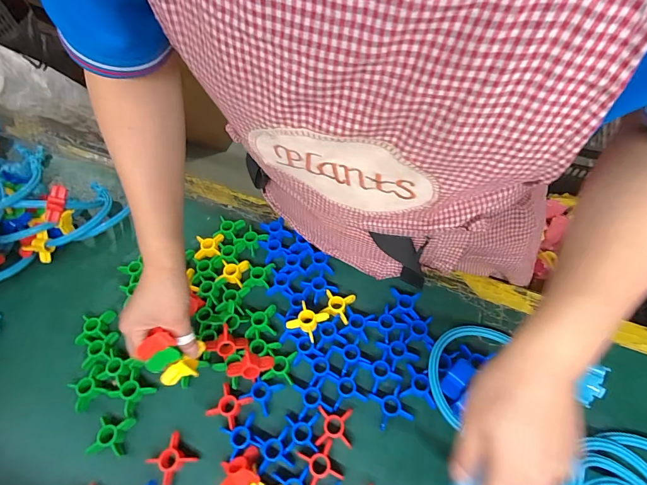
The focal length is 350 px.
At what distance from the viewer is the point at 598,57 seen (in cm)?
13.1

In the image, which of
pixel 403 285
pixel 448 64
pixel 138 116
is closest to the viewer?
pixel 448 64

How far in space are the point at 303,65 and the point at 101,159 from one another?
685 mm

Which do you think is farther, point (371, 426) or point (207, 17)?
point (371, 426)

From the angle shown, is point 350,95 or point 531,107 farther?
point 350,95

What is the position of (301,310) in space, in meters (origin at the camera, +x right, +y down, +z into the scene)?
(-0.029, 0.092, 0.477)

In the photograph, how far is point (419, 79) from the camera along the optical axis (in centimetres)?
15.9

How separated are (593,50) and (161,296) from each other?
1.240 ft

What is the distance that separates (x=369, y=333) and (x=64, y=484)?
39.0 centimetres

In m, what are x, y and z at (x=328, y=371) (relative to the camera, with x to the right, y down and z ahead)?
(0.007, 0.160, 0.436)

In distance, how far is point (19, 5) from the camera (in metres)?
1.67

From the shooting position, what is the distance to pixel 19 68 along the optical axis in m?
1.09

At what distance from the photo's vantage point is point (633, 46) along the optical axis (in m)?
0.12

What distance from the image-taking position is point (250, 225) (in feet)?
1.87

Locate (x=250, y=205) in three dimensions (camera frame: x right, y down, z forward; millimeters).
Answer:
(-124, -62, 597)

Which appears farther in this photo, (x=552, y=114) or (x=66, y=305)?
(x=66, y=305)

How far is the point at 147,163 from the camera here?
346mm

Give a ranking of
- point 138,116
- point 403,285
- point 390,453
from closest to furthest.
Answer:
point 138,116
point 390,453
point 403,285

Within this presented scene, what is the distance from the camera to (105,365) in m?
0.47

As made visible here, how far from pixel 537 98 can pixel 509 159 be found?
0.04 metres

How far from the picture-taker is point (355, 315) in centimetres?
47.3

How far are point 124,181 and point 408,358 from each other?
381 mm

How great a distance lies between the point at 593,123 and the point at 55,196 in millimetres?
639
